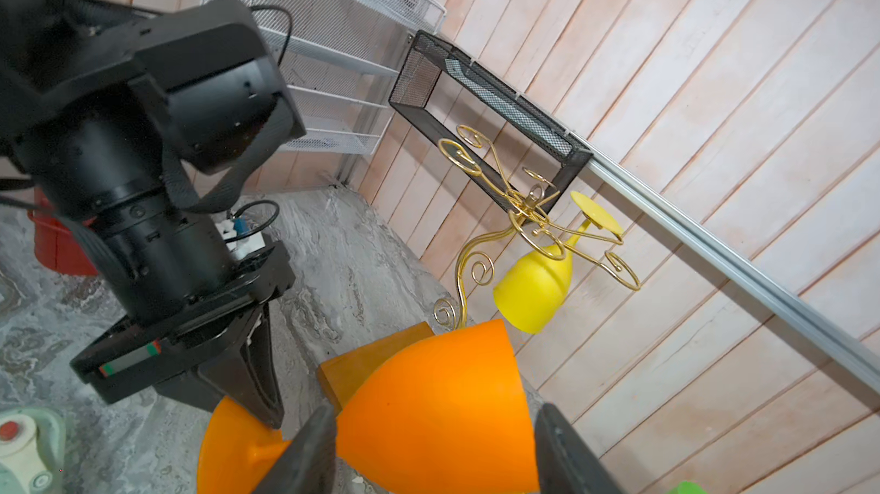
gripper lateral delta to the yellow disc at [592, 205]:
Right by 193 mm.
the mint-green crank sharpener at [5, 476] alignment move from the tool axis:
Left by 295 mm and down by 169 mm.
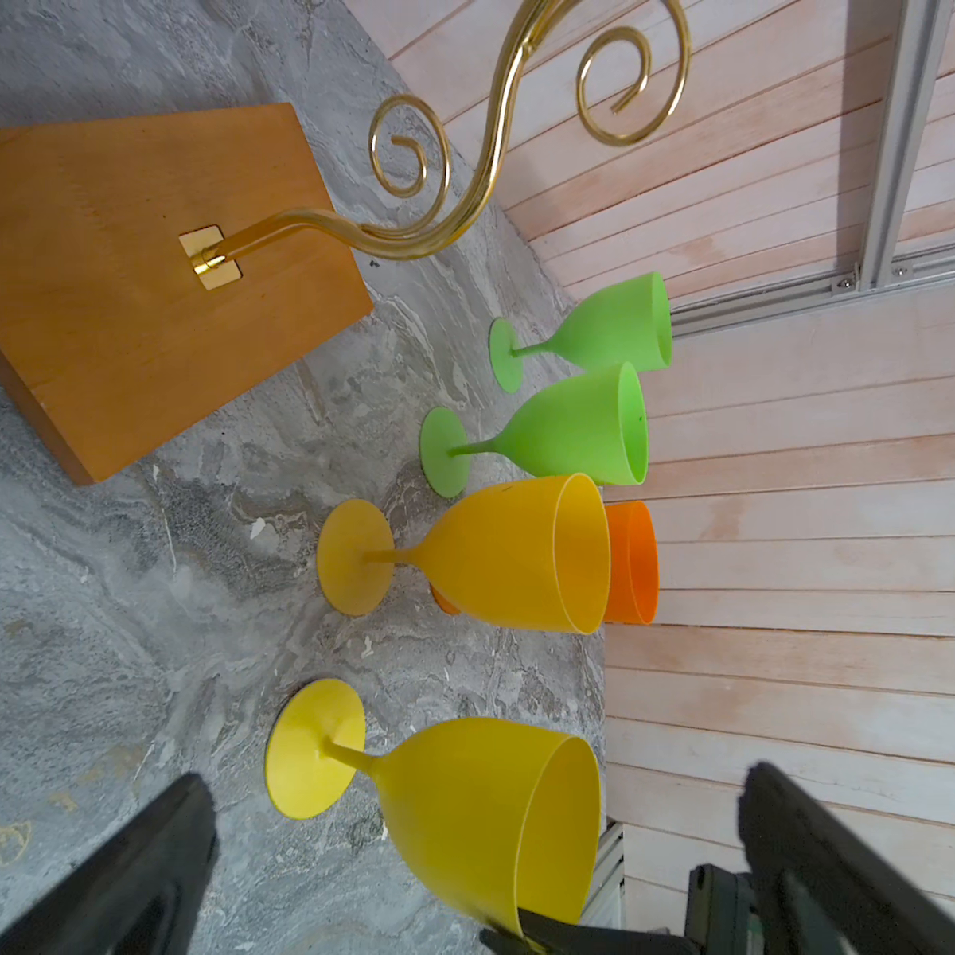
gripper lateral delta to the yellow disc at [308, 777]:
Left by 99 mm.
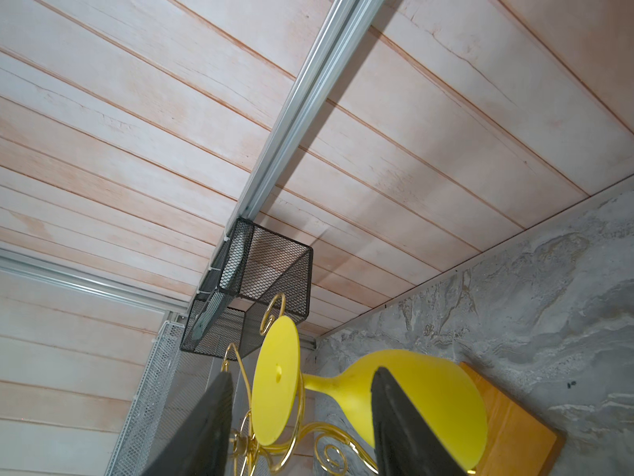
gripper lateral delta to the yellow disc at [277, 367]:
Left by 16 mm.
